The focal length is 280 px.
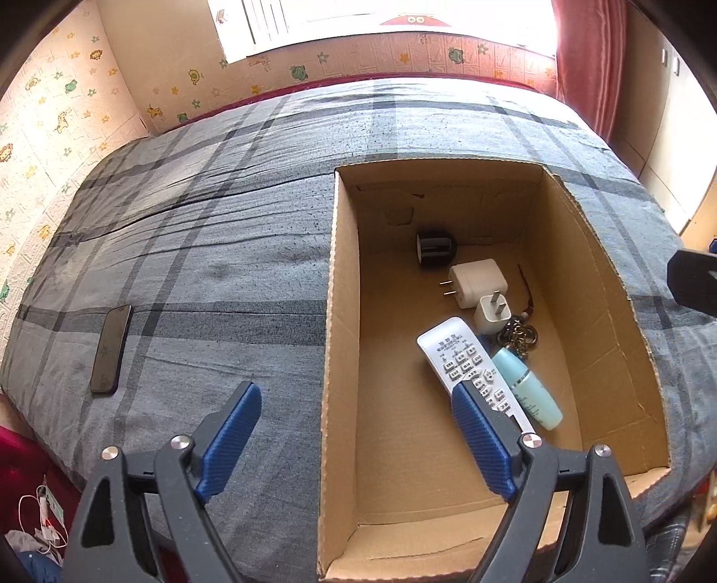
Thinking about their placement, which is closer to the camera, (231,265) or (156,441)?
(156,441)

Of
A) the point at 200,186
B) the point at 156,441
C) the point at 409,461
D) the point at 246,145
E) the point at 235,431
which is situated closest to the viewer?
the point at 235,431

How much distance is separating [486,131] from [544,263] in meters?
0.390

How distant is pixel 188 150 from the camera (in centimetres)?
61.3

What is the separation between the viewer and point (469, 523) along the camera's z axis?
0.149 m

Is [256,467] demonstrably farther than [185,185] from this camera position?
No

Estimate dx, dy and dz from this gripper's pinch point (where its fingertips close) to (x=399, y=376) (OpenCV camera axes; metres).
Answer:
(0.039, 0.023, 0.105)

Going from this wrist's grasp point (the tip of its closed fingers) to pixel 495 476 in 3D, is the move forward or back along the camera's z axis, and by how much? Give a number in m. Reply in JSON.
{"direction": "back", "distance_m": 0.066}

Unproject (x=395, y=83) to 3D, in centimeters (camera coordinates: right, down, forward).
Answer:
(12.0, -66.5, 60.2)

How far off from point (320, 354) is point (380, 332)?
60 millimetres

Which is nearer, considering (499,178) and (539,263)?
(499,178)

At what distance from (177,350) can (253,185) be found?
320 millimetres

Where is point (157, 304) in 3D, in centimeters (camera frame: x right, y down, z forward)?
(-28.4, -0.8, 32.5)

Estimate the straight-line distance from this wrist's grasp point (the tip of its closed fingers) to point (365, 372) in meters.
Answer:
0.113

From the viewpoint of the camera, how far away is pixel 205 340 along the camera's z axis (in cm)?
28.4

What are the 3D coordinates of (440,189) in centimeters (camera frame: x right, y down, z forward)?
(8.4, -11.7, 24.2)

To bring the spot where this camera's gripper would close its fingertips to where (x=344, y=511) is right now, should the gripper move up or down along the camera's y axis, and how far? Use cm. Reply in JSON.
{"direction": "down", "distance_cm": 8.2}

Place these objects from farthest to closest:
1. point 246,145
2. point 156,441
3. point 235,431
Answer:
point 246,145
point 156,441
point 235,431

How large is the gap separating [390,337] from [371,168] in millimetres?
157

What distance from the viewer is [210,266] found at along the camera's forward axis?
347 mm

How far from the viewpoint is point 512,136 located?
42.9cm

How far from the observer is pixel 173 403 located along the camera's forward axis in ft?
0.802

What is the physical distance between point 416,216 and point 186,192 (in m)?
0.509

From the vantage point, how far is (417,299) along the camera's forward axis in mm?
272

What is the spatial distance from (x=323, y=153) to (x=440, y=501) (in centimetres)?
54.1

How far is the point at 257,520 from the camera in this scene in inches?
6.92

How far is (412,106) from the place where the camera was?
0.528 m
